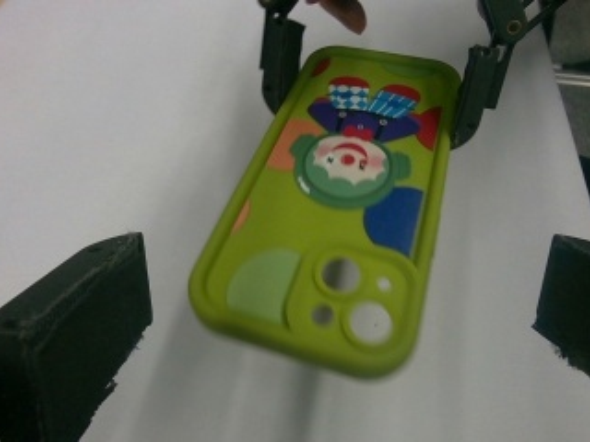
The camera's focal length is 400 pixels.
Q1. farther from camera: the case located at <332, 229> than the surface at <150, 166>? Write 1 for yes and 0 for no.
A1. 0

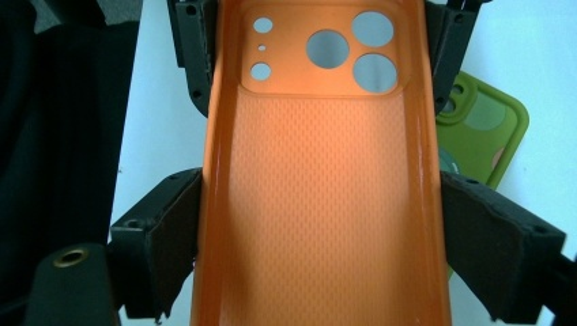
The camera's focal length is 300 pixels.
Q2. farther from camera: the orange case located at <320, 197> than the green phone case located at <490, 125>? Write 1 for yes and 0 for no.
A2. 0

